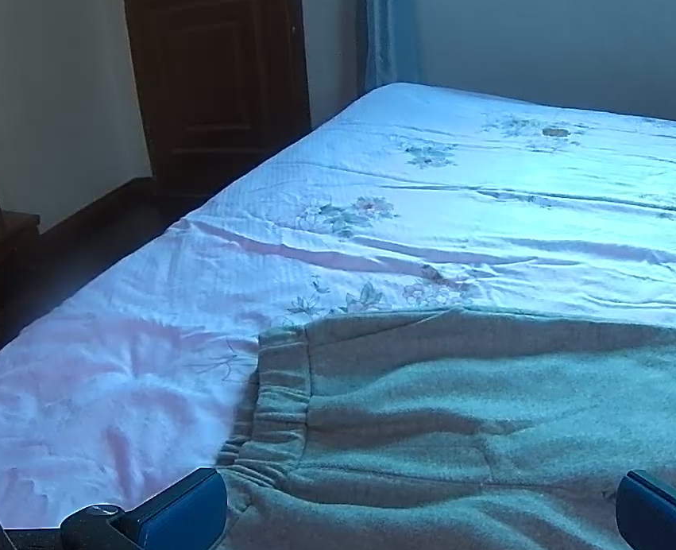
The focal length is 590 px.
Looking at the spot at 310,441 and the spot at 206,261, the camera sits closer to the spot at 310,441.
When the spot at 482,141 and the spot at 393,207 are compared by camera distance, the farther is the spot at 482,141.
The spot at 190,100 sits 2309 mm from the camera.
